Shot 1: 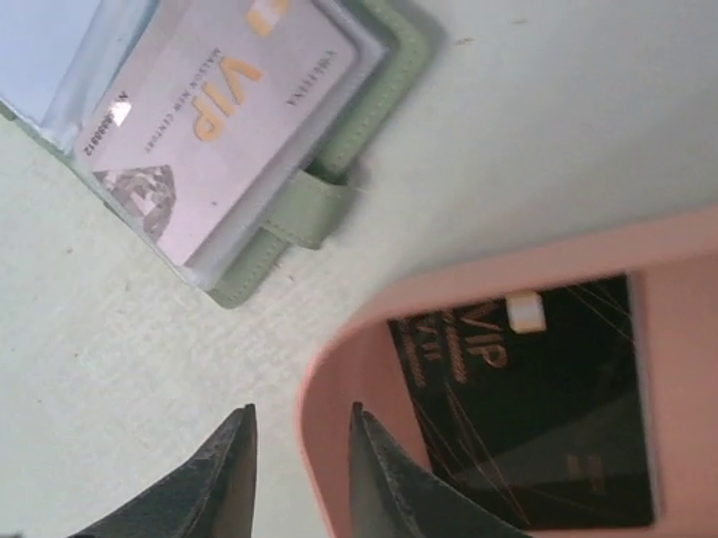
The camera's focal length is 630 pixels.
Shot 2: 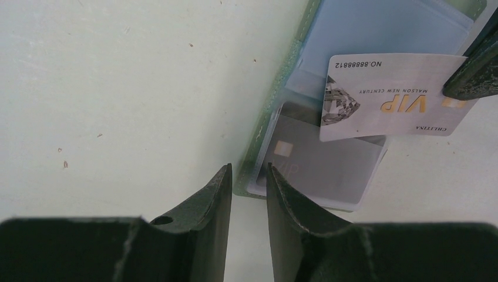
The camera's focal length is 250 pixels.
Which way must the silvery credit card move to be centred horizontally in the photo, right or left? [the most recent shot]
left
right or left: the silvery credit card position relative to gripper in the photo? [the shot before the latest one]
left
